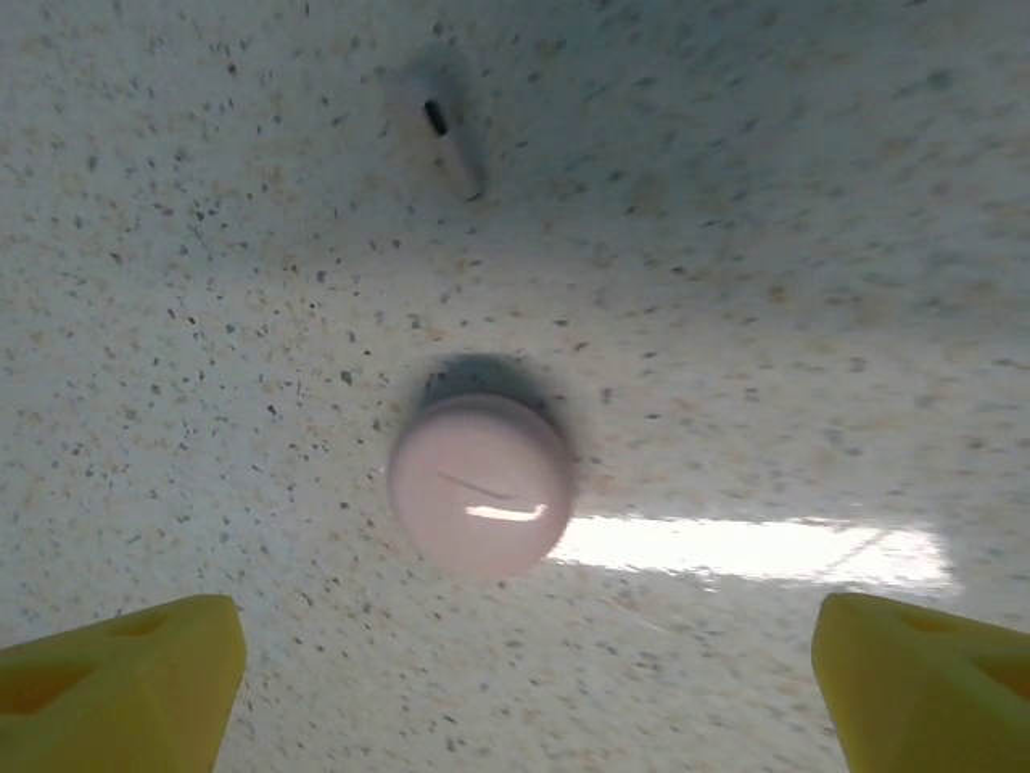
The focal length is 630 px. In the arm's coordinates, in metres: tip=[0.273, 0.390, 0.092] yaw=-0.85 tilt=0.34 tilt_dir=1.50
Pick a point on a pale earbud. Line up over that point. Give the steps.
Pale earbud: pixel (438, 136)
Going straight down, the gripper lands at: (596, 461)
Offset right in the image ≈ -0.034 m
Offset up in the image ≈ 0.081 m
Image right, in the arm's axes = (cos(yaw), sin(yaw)) = (cos(-0.85), sin(-0.85)) = (0.660, -0.751)
Image up, in the arm's axes = (-sin(yaw), cos(yaw)) = (0.751, 0.660)
Move = offset right × image right + offset up × image up = -0.034 × (0.660, -0.751) + 0.081 × (0.751, 0.660) = (0.038, 0.079) m
New position = tip + move = (0.273, 0.390) + (0.038, 0.079) = (0.311, 0.469) m
Length of the move = √(0.038² + 0.079²) = 0.088 m
Already lined up (within 0.02 m)? 0.088 ≥ 0.02, so no
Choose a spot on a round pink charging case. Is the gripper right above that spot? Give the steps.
Round pink charging case: pixel (480, 485)
Going straight down, the gripper lands at: (596, 461)
Offset right in the image ≈ -0.026 m
Offset up in the image ≈ -0.001 m
Image right, in the arm's axes = (cos(yaw), sin(yaw)) = (cos(-0.85), sin(-0.85)) = (0.660, -0.751)
Image up, in the arm's axes = (-sin(yaw), cos(yaw)) = (0.751, 0.660)
Move = offset right × image right + offset up × image up = -0.026 × (0.660, -0.751) + (-0.001) × (0.751, 0.660) = (-0.018, 0.019) m
New position = tip + move = (0.273, 0.390) + (-0.018, 0.019) = (0.255, 0.409) m
Length of the move = √((-0.018)² + 0.019²) = 0.026 m
Lined up (within 0.02 m)? 0.026 ≥ 0.02, so no
